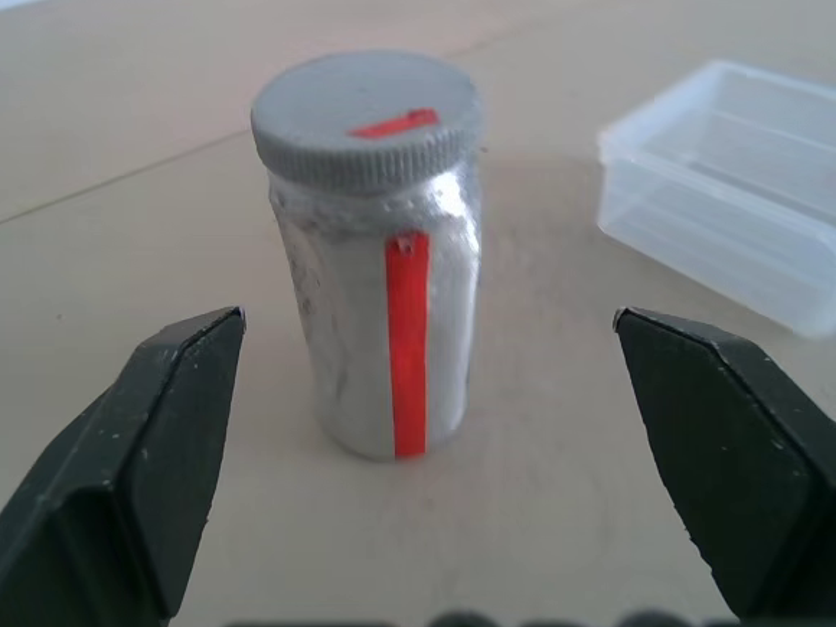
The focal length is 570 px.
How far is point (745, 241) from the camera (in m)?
0.202
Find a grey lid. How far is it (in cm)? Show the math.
Position in the image: (366, 121)
Edges: (254, 134), (480, 109)
Size in the image = sqrt((480 - 254)^2 + (134 - 109)^2) = 227 px
Physical size: about 4.9 cm
Distance from the camera = focal length * physical size / size in the image = 570 * 4.9 / 227 = 12.3 cm
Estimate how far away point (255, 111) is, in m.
0.124
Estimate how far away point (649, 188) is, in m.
0.221
